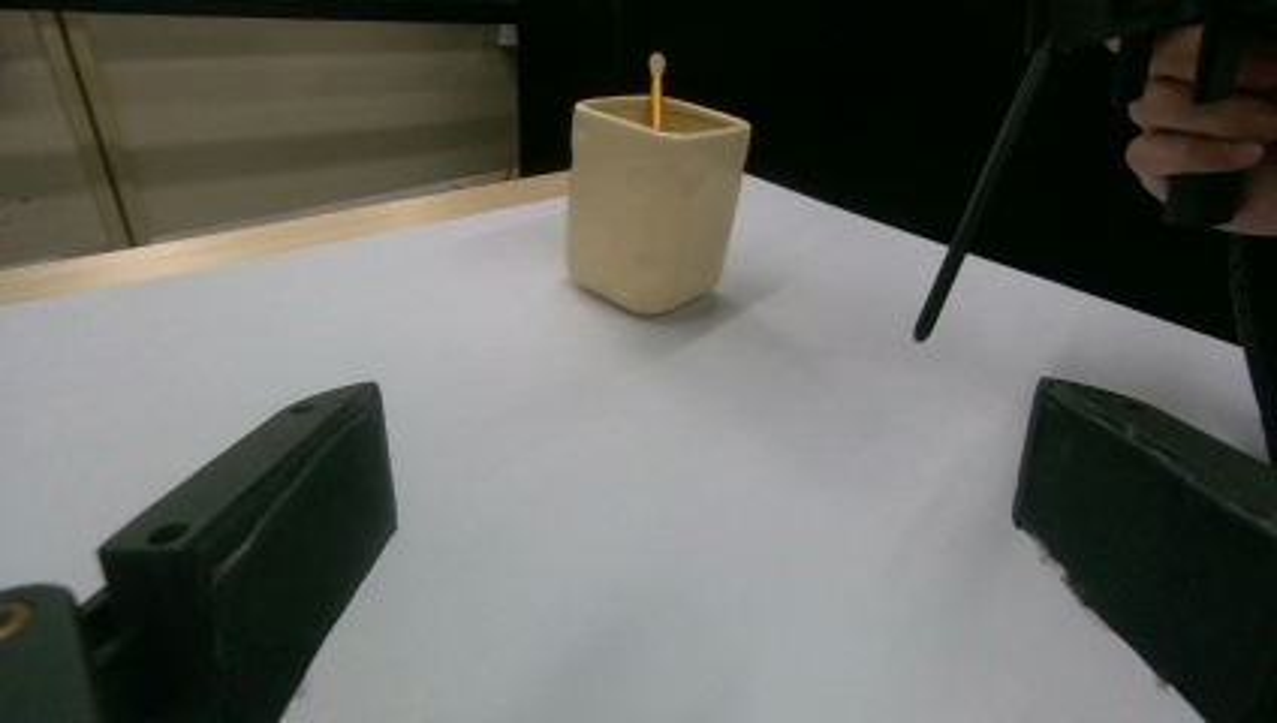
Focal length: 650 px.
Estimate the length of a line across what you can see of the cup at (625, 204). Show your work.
Physical size ~ 9.6 cm
Opposite edges: (567, 200), (732, 213)
Size in the image = sqrt((732 - 567)**2 + (213 - 200)**2) = 166 px
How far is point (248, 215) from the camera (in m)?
1.410
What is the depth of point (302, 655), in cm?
7.0
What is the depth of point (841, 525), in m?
0.266
